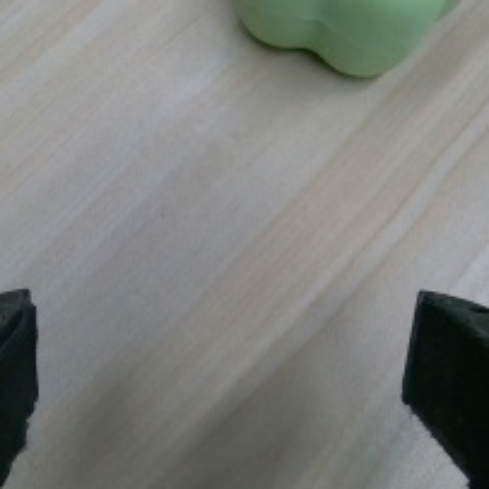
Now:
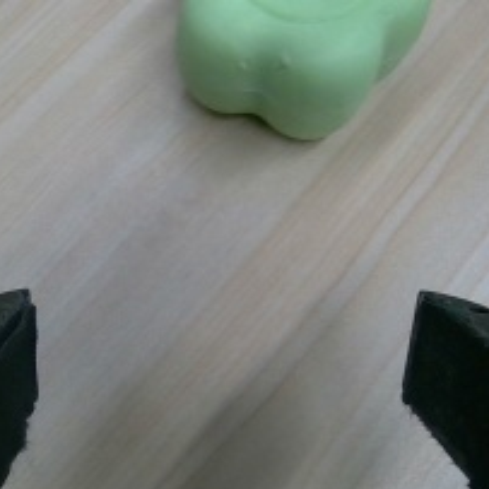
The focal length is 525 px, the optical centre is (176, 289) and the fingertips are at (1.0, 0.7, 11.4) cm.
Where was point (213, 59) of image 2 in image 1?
out of view
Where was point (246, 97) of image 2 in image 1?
[305, 26]
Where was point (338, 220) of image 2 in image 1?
[385, 166]
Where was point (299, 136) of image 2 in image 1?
[355, 72]
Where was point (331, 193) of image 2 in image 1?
[383, 133]
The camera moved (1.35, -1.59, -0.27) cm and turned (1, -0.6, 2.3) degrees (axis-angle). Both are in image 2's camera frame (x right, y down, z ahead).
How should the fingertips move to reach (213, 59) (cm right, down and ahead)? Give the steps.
In image 1: out of view, so can't triangulate
Depth ≈ 12.5 cm
Right of the camera = (x - centre x) * depth / focal length = (213 - 176) * 12.5 / 525 = 0.9 cm
Down from the camera = (y - centre y) * depth / focal length = (59 - 289) * 12.5 / 525 = -5.5 cm
From the fingertips = (right, down, depth) - fingertips = (0.9, -5.5, 12.5) - (1.0, 0.7, 11.4) = (-0.1, -6.2, 1.1) cm
Would the fingertips close on that exact spot? no
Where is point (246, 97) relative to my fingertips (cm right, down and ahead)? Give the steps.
In image 1: (305, 26)
Lens distortion: small
Corrected for the turn = (305, 26) rotated by (-1, 0.6, -2.3) degrees = (299, 32)
Disparity in y = 32 - 97 = -65 px
Pixels from centre = 32 - 289 = -257 px
Depth = (focal length * move down - pixels from centre * move ahead) / disparity = (525 * (-1.59) - (-257) * (-0.27)) / (-65) = (-834.75 - 69.39) / (-65) = -904.14 / (-65) = 13.9 cm
Right of the camera = (x - centre x) * depth / focal length = (246 - 176) * 13.9 / 525 = 1.9 cm
Down from the camera = (y - centre y) * depth / focal length = (97 - 289) * 13.9 / 525 = -5.1 cm
From the fingertips = (right, down, depth) - fingertips = (1.9, -5.1, 13.9) - (1.0, 0.7, 11.4) = (0.9, -5.8, 2.5) cm
Would the fingertips close on that exact spot? no
